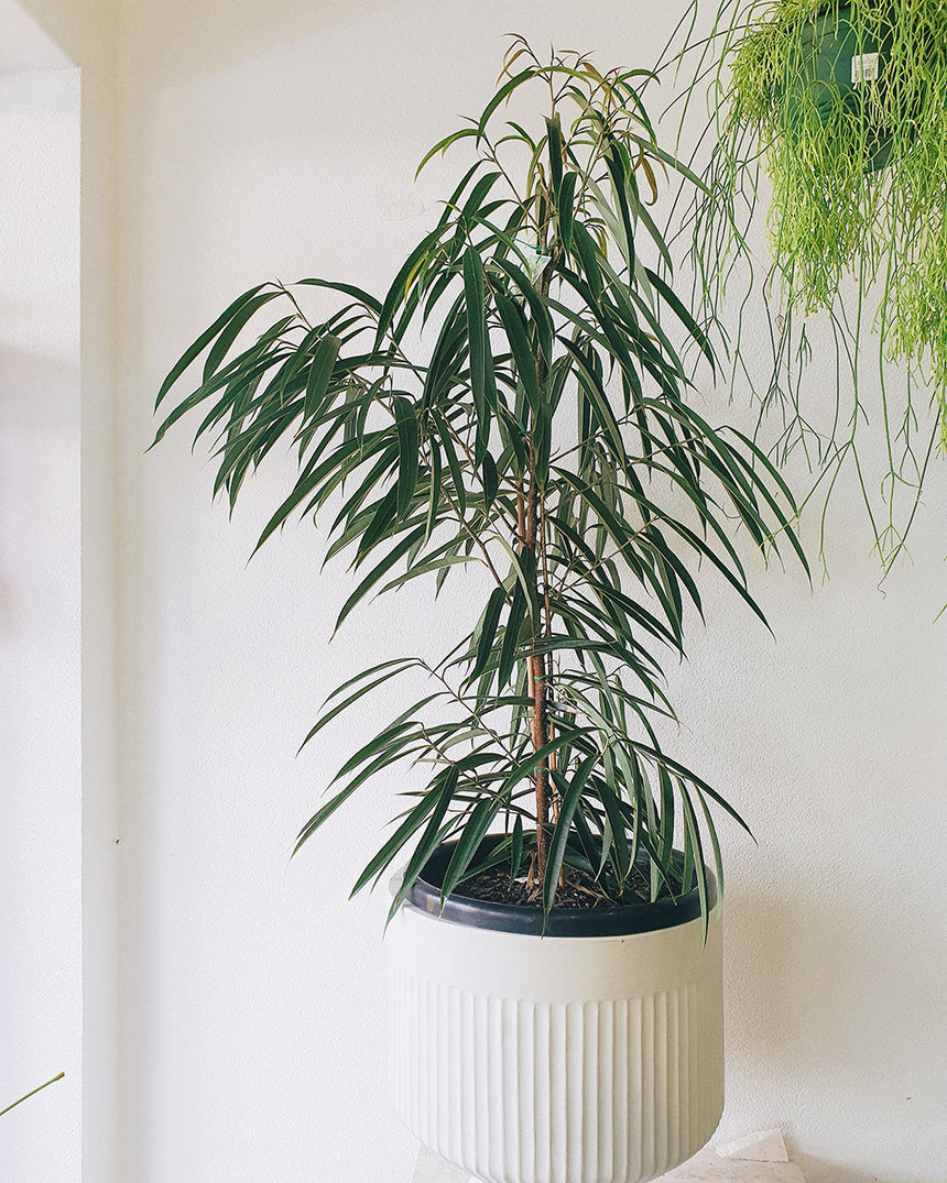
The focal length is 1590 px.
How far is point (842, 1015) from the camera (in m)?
1.923
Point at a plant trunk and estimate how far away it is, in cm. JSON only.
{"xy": [539, 689], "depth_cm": 163.9}
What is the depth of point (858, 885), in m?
1.918
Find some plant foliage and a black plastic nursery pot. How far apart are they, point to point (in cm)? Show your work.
Plant foliage: at (513, 488), depth ≈ 173.5 cm
Black plastic nursery pot: at (556, 916), depth ≈ 153.1 cm
Offset in the image plane ≈ 42.9 cm
Depth offset = 173.5 - 153.1 = 20.4 cm
Straight-line distance = √(offset in the image plane² + depth offset²) = √(42.9² + 20.4²) = 47.5 cm
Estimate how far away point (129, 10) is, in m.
2.050
